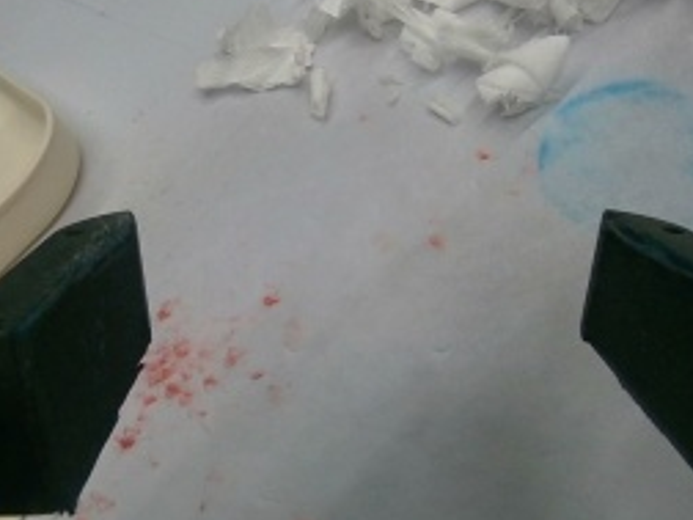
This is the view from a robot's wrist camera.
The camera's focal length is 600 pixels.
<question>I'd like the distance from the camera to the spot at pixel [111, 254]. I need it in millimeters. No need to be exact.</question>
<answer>About 91 millimetres.</answer>
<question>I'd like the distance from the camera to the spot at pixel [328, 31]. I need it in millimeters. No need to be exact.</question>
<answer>About 217 millimetres.</answer>
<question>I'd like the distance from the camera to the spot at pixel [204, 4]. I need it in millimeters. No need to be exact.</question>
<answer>About 254 millimetres.</answer>
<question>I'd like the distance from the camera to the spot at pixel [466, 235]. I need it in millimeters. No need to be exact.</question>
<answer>About 153 millimetres.</answer>
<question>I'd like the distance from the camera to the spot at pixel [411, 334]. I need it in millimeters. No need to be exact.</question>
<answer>About 142 millimetres.</answer>
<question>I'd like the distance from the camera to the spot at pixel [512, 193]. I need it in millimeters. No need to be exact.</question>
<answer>About 155 millimetres.</answer>
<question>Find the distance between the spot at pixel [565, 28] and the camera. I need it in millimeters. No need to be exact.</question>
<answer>About 181 millimetres.</answer>
